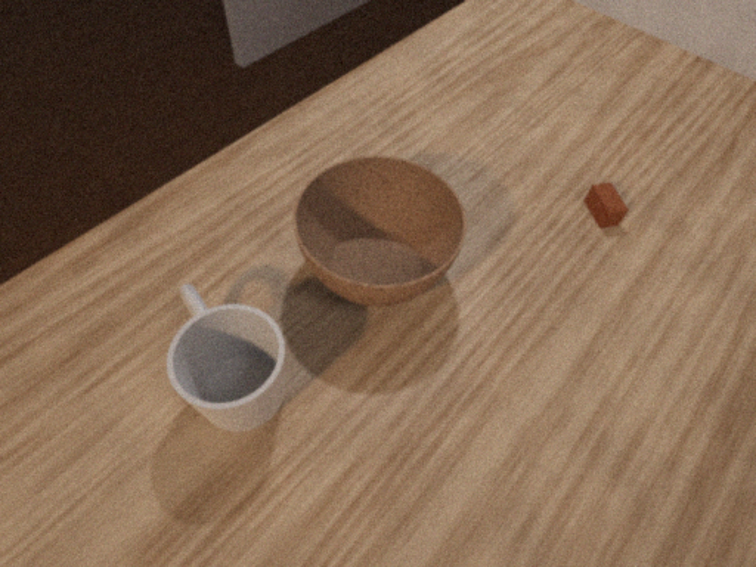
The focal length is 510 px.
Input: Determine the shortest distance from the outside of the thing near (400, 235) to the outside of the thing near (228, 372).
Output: 5 centimetres.
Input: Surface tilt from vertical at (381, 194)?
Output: 23°.
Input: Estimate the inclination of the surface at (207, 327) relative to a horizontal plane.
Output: 85°.
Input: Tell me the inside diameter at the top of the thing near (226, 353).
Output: 6 centimetres.
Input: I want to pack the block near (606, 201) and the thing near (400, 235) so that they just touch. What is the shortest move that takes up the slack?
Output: 15 centimetres.
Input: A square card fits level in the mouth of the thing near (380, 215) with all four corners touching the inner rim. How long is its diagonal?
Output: 12 centimetres.
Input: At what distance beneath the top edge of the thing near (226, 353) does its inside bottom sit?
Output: 6 centimetres.
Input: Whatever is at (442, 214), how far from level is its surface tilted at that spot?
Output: 73°.
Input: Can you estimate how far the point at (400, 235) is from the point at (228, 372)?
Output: 18 centimetres.
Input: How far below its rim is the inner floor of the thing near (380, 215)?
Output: 6 centimetres.
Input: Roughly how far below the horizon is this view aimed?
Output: 56°.
